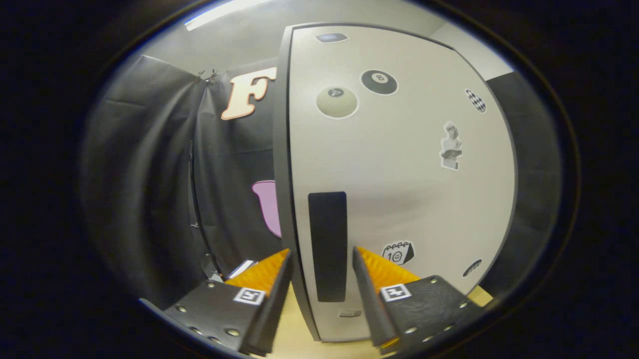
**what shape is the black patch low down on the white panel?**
a tall, narrow rectangle

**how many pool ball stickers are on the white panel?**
there are two pool ball stickers on it.

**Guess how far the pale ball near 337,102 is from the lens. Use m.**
0.128 metres

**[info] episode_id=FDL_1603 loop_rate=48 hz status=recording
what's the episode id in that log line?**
the episode id is FDL_1603.

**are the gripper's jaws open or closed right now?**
the jaws are open, with a gap between them.

